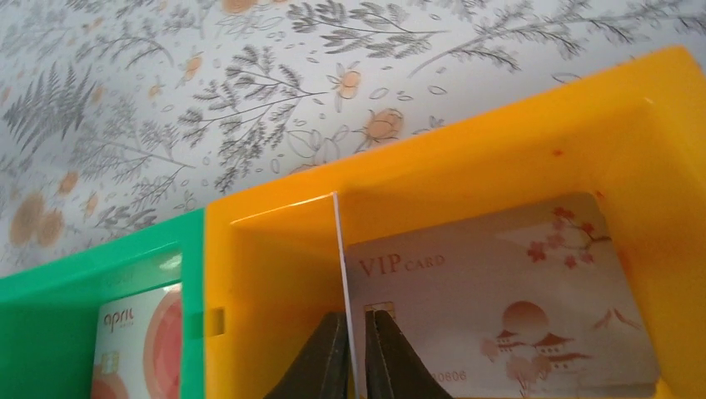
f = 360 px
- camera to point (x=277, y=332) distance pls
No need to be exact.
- 0.11 m
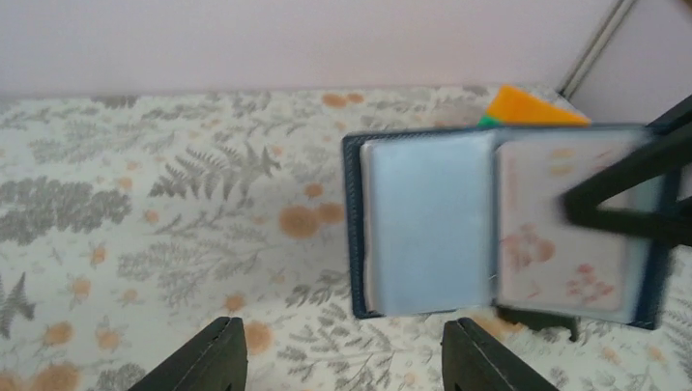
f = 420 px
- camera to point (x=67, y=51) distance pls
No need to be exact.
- 0.49 m
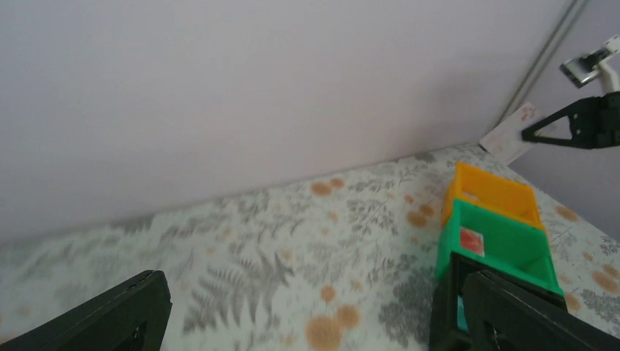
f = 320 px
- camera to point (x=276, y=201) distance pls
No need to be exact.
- 0.54 m
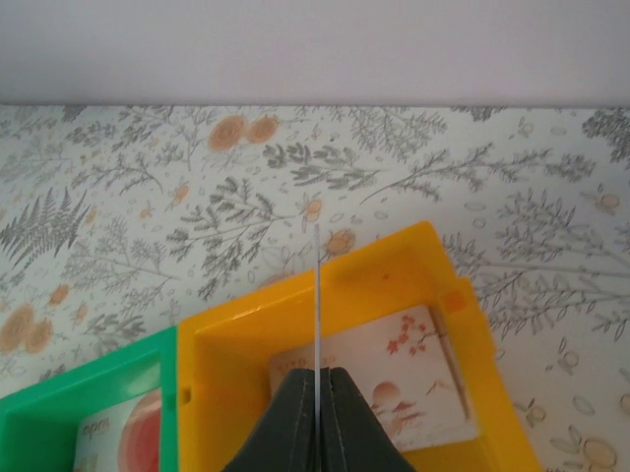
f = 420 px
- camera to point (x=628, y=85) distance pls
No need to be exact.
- 0.22 m
